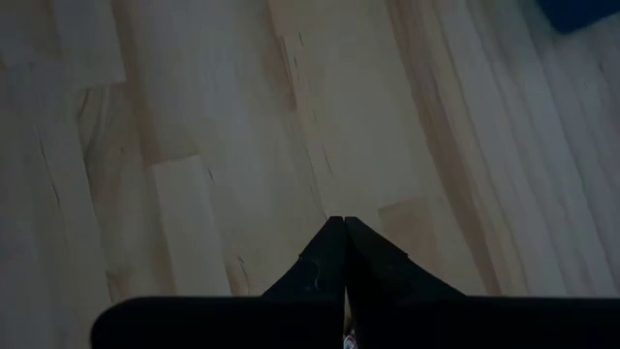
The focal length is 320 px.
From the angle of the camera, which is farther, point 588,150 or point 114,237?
point 588,150

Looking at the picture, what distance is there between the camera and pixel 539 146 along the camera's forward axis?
1.005 feet

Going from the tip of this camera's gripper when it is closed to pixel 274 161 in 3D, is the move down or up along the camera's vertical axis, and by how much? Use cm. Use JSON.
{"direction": "up", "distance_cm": 3.3}

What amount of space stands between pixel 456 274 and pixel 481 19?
0.838 feet

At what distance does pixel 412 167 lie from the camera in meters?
0.290

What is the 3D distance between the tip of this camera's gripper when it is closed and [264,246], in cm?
17.0

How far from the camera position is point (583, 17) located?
287mm

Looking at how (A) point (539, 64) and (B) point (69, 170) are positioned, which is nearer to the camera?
(B) point (69, 170)

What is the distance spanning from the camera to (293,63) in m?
0.291

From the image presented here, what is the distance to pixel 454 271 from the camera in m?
0.281

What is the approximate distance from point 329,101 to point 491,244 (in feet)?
0.656

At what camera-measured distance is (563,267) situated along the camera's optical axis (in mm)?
293

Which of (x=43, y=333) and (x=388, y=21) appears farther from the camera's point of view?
(x=388, y=21)

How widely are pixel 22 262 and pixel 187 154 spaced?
151mm

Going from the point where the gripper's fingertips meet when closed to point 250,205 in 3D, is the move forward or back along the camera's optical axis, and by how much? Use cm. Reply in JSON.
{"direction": "forward", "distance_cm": 16.1}

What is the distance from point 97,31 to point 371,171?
0.900ft

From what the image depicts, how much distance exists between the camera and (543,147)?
0.307m

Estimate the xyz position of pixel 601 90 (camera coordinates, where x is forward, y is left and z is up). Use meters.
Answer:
(0.322, -0.299, 0.090)

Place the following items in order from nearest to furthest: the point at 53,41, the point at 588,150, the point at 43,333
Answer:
the point at 43,333 → the point at 53,41 → the point at 588,150

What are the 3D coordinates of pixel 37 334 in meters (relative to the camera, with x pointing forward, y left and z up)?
(0.240, 0.213, -0.122)

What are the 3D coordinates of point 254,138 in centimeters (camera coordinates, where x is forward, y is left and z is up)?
(27.8, 5.2, 3.5)

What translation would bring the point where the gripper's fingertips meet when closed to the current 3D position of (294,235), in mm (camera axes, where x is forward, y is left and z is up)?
(161, 26, -31)

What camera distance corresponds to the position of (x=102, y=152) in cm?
26.3

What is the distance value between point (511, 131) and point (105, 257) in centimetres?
38.3

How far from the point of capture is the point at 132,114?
0.883ft

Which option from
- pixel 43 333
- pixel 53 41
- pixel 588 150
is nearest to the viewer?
pixel 43 333

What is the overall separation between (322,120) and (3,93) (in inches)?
10.62
